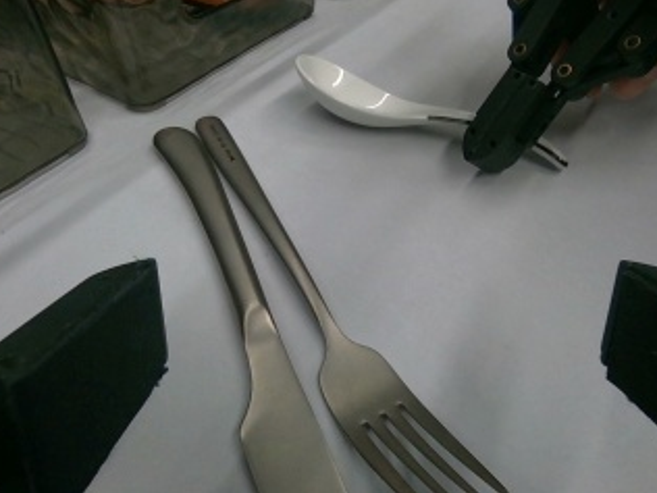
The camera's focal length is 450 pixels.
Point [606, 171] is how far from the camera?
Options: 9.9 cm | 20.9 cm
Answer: 20.9 cm
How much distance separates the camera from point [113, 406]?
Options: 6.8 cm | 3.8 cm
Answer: 6.8 cm
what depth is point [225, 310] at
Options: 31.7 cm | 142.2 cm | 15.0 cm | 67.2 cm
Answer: 15.0 cm
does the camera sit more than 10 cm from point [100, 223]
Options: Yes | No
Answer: Yes
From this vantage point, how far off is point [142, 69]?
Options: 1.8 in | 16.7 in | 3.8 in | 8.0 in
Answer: 8.0 in
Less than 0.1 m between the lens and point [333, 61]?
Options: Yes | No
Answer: No
